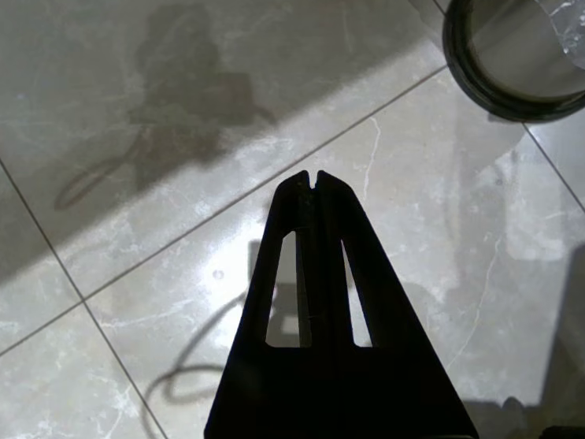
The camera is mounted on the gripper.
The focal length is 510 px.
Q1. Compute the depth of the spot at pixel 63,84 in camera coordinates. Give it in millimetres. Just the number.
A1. 680

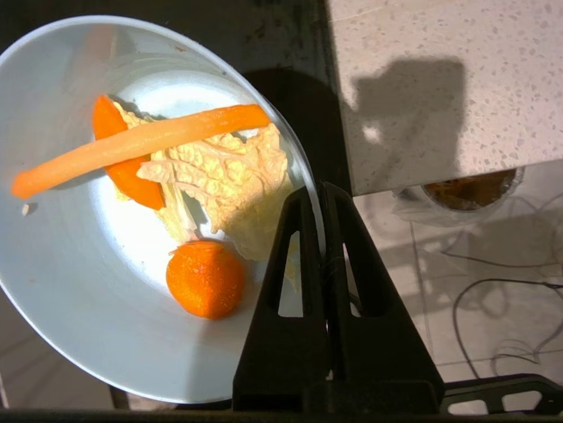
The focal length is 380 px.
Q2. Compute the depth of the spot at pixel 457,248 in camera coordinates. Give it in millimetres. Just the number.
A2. 1065

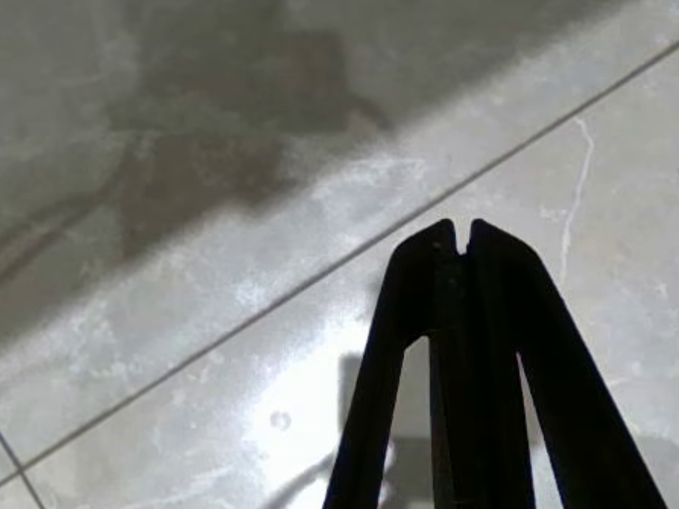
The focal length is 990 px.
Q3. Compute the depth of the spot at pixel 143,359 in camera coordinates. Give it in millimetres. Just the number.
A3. 675

